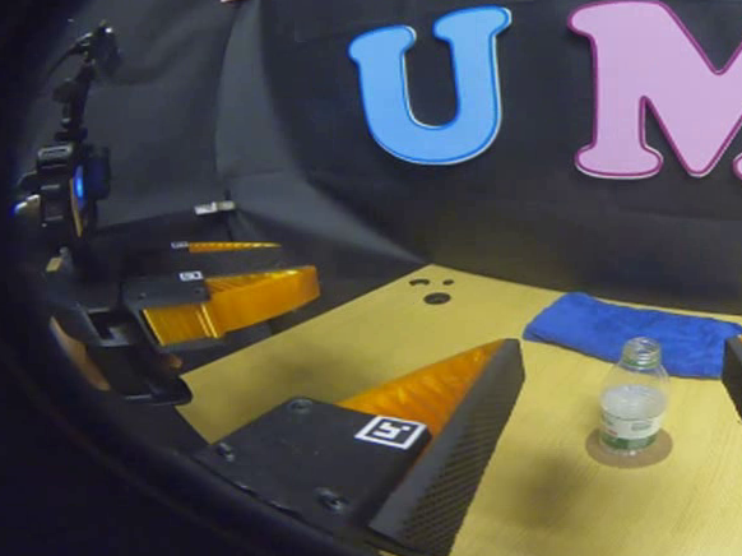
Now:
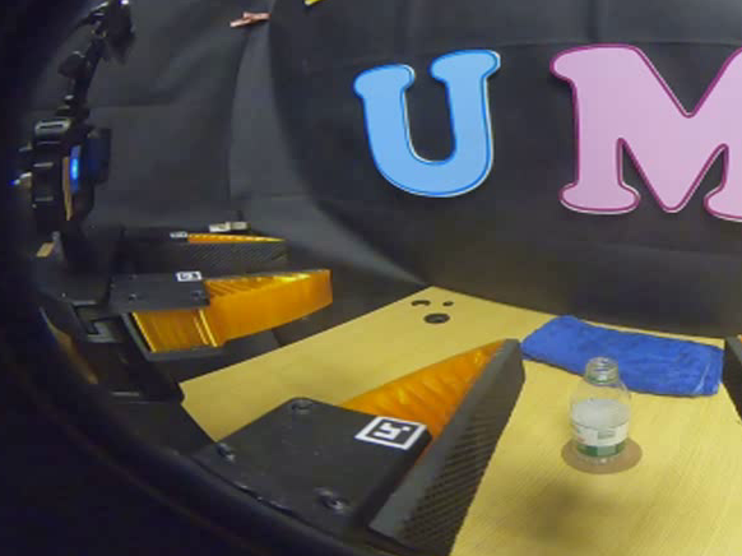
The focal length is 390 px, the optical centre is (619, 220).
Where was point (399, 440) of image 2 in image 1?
on the gripper
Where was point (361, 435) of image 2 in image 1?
on the gripper
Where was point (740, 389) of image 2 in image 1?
on the gripper
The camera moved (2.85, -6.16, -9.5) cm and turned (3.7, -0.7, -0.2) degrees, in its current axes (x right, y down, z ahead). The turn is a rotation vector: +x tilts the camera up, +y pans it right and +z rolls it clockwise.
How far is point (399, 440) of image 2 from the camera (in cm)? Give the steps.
Match in image 1: it moves with the camera, so can't triangulate
Depth by eye ≈ 6.2 cm
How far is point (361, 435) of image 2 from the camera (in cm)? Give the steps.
Match in image 1: it moves with the camera, so can't triangulate
Depth by eye ≈ 6.0 cm
